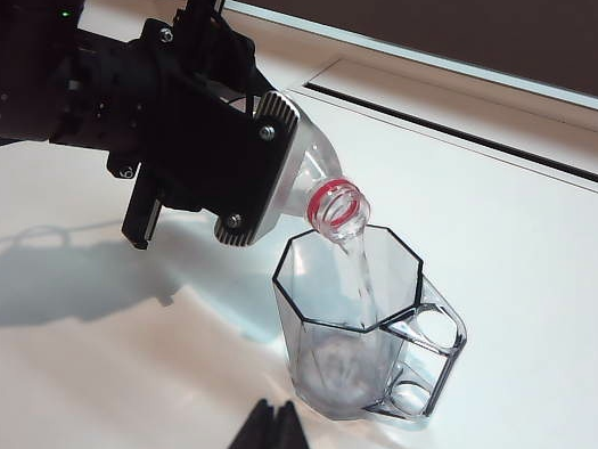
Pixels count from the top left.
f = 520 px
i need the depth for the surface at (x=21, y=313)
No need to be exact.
That's 39 centimeters.
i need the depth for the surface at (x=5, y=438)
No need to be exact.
That's 32 centimeters.
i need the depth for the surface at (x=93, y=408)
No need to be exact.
That's 33 centimeters.
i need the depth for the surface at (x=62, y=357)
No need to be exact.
That's 36 centimeters.
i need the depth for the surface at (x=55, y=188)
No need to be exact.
That's 49 centimeters.
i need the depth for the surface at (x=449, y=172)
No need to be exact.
That's 50 centimeters.
